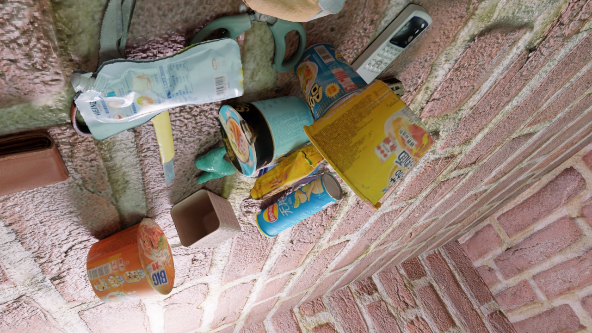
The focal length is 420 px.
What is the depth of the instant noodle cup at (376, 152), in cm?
53.0
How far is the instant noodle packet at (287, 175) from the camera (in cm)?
69.0
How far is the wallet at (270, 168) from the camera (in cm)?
84.1
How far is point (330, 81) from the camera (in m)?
0.555
